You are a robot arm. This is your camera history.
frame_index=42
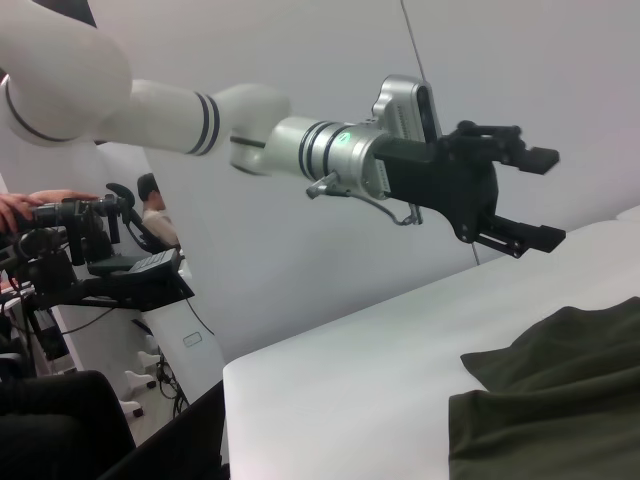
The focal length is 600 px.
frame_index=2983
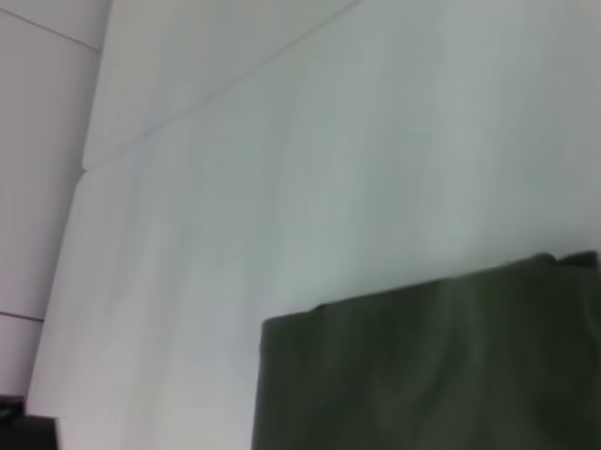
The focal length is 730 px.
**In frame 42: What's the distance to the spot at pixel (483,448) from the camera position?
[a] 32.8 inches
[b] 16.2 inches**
b

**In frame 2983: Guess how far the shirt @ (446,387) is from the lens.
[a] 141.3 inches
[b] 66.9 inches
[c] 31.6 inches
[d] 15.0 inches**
d

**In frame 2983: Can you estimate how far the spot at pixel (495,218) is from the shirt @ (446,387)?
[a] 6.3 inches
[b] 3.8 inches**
b

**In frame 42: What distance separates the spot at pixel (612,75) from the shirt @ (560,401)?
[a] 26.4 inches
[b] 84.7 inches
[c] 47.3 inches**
a

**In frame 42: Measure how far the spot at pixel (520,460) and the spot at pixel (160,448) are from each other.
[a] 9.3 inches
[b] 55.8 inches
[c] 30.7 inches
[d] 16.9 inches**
d

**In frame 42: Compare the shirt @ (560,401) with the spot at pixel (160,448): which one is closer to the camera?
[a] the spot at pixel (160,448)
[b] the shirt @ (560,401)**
b

